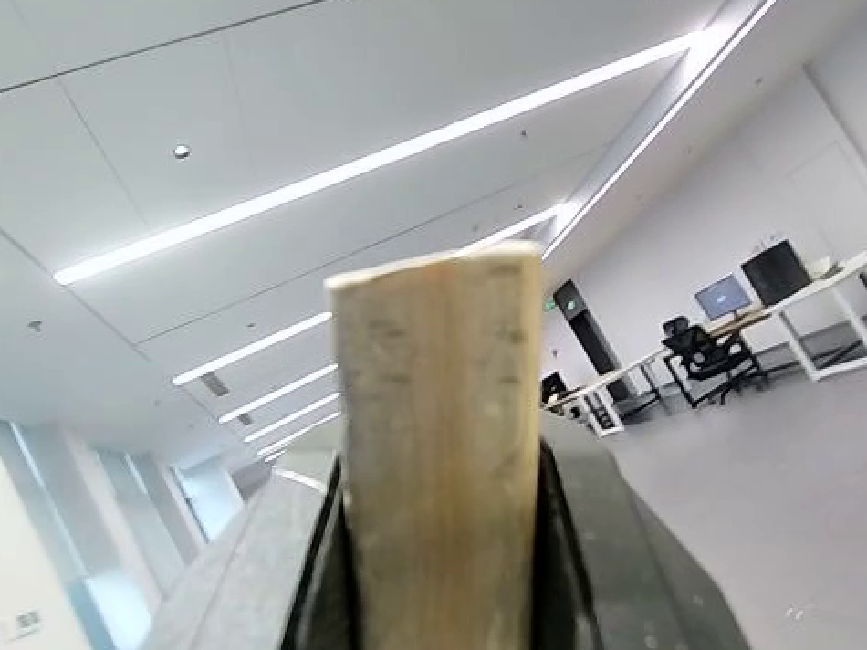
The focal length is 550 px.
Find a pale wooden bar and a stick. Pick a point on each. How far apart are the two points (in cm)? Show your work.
Pale wooden bar: at (435, 464), depth ≈ 6.6 cm
Stick: at (426, 373), depth ≈ 6.4 cm
Offset in the image plane ≈ 1.1 cm
Depth offset = 6.6 - 6.4 = 0.2 cm
Total distance = sqrt(offset in the image plane^2 + depth offset^2) = sqrt(1.1^2 + 0.2^2) = 1.1 cm
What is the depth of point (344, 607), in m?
0.068
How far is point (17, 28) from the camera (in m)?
1.501
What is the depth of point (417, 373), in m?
0.064
